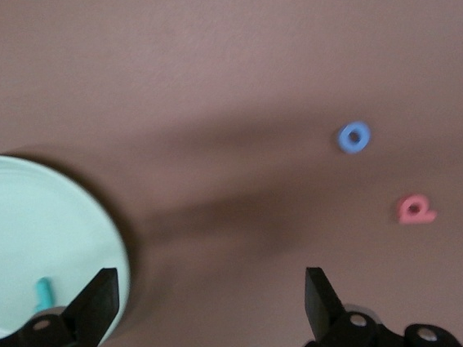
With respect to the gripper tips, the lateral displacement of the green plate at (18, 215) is 17.1 centimetres left.
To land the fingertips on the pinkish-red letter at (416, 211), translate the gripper 17.5 centimetres right, 0.1 centimetres up and 11.9 centimetres forward.
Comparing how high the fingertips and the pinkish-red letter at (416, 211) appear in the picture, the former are lower.
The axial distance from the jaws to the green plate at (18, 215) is 10.1 centimetres.
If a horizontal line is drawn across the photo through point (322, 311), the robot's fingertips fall above it.
